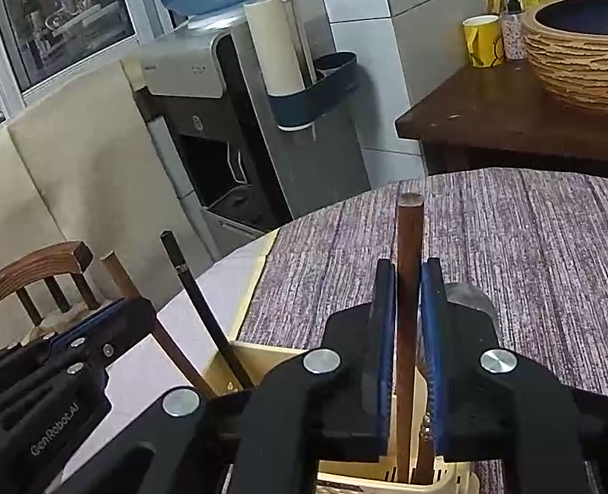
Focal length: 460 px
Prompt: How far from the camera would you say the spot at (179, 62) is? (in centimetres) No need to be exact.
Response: about 78 cm

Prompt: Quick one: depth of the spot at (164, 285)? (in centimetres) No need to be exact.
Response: about 112 cm

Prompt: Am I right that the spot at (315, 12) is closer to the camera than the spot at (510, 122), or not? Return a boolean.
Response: false

